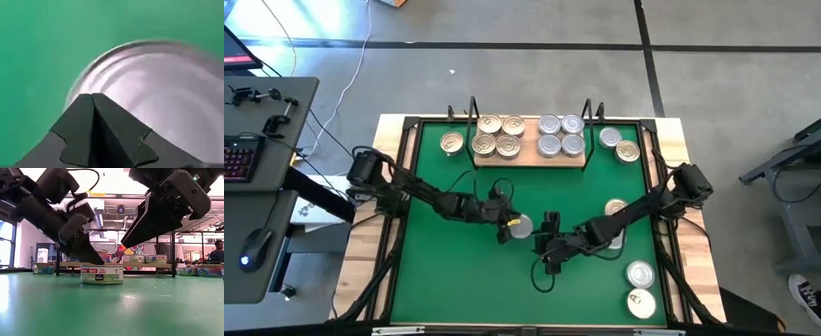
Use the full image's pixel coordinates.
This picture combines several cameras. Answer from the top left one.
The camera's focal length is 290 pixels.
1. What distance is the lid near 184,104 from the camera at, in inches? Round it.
5
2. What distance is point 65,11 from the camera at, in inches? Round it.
7
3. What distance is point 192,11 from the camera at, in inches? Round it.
8
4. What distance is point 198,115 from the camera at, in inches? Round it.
5
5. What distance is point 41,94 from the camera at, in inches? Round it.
6
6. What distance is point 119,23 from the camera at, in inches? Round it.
7
